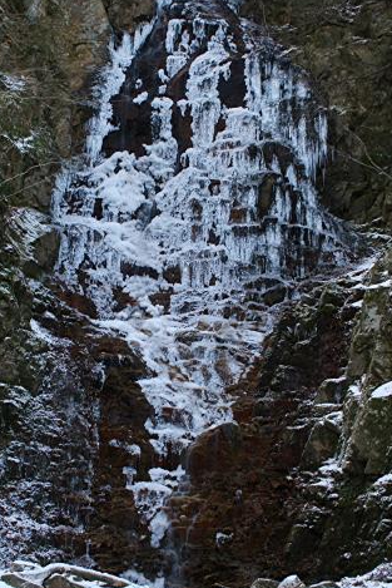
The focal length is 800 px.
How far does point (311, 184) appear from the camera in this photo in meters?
16.4

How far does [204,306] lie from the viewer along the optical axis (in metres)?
14.3

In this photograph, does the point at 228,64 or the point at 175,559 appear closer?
the point at 175,559

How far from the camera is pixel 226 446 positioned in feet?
34.3

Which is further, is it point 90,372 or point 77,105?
point 77,105

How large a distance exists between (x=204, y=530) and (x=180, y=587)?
0.74 meters

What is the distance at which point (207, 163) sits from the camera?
16.7 m

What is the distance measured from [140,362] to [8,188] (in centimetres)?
357

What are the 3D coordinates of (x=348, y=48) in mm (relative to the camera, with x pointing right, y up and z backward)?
(3522, 5659, -18476)

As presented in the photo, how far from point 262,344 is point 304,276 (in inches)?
85.7

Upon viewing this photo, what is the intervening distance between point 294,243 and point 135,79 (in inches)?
265

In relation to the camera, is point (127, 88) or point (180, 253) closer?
point (180, 253)

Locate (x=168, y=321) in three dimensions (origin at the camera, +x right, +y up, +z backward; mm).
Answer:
(-480, -480, -13842)

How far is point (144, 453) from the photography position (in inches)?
420

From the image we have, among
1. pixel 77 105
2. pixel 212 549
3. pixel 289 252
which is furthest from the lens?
pixel 77 105

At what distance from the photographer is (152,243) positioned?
1551cm

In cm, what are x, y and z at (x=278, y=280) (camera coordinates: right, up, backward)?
(153, 25, -1474)

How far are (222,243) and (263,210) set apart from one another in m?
1.15

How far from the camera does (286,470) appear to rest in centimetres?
996

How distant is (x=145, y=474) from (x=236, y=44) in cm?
1298

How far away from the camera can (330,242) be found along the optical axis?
15.4 m

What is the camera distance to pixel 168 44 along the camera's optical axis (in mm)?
20249

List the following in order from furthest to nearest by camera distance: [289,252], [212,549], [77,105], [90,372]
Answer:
[77,105], [289,252], [90,372], [212,549]
